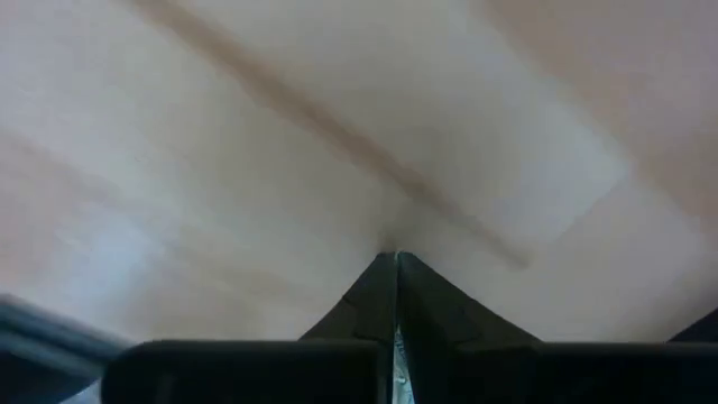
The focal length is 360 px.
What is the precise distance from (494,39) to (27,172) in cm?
12.3

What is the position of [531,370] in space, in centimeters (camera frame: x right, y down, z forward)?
(1.8, 1.7, 3.7)

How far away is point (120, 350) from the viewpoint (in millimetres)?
124

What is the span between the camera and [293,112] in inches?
3.60

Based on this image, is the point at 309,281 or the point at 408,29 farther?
the point at 309,281

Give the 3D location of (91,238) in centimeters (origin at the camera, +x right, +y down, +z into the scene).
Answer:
(-7.8, 1.0, 10.4)

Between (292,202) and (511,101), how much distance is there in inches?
2.52

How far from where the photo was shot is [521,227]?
11.1 cm

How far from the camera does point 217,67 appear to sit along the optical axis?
0.09 m

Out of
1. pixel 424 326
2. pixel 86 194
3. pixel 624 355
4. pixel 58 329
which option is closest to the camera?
pixel 624 355

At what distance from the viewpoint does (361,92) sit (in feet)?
0.30

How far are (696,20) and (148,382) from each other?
130 mm

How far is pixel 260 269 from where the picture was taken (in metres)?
0.11

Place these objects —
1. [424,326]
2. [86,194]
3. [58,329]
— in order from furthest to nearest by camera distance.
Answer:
[58,329] > [86,194] > [424,326]

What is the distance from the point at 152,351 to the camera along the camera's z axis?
36 millimetres

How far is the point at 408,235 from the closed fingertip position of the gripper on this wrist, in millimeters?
10

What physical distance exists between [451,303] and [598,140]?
0.216 feet

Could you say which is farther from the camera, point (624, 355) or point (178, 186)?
point (178, 186)

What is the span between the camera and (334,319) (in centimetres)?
6.6

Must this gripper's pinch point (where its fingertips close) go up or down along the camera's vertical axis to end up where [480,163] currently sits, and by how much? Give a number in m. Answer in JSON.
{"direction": "up", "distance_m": 0.030}

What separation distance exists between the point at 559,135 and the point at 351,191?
5.8cm

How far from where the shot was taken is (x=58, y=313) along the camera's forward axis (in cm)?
11.6

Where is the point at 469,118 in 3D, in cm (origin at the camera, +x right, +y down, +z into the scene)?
(2.8, -2.2, 9.5)

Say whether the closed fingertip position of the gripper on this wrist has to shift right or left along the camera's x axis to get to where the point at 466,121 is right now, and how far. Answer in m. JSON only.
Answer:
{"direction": "right", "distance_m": 0.017}

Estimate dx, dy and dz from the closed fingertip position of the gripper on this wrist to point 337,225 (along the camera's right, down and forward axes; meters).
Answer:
(-0.017, -0.012, -0.002)

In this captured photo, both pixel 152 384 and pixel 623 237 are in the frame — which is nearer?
pixel 152 384
